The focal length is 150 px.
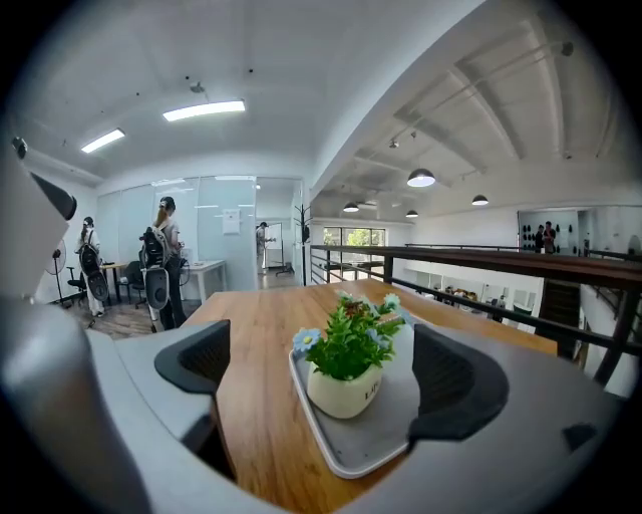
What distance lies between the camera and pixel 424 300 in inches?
24.66

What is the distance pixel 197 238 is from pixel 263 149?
2.295 m

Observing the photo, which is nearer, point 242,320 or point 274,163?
point 242,320

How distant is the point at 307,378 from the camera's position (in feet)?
0.838

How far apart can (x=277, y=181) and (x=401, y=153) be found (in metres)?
3.451

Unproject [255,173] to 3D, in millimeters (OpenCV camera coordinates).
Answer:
(-1301, -1638, 2774)

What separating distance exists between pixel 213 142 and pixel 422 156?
5.348 m

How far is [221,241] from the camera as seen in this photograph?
2700 millimetres

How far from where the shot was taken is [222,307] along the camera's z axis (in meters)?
0.599

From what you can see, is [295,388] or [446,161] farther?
[446,161]

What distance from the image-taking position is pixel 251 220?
2.836 m

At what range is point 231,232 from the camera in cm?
274.7

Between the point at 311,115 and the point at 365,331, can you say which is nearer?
the point at 365,331

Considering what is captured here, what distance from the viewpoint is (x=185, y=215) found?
2.429 m

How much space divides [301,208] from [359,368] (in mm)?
3036

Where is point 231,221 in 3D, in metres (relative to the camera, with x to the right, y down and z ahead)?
(-1.731, -0.628, 2.730)

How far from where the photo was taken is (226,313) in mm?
545

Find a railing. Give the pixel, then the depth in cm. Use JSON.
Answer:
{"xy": [451, 255], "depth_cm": 60.1}
